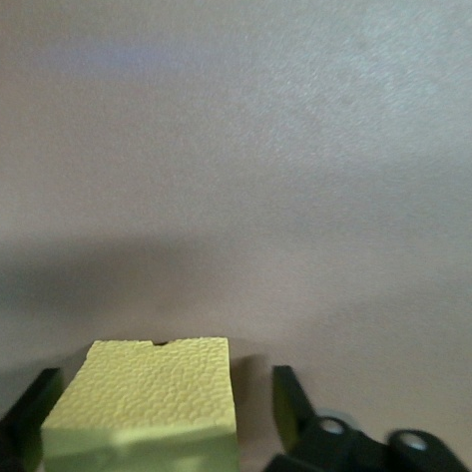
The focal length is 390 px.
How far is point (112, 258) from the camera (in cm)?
16.4
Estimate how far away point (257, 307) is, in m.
0.17
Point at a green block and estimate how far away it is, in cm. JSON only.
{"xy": [145, 407], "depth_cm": 11.6}
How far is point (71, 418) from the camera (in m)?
0.11
